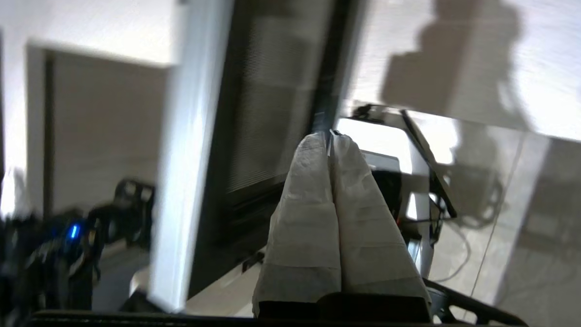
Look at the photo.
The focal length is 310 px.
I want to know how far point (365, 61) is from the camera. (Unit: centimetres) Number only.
40.9
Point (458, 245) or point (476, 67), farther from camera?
point (458, 245)
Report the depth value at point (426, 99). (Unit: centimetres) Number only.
38.8
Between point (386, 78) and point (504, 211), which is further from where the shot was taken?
point (504, 211)
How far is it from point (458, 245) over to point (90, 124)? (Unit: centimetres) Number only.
134.0
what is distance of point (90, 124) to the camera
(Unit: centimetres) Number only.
101.8
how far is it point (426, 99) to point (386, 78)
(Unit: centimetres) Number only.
5.7
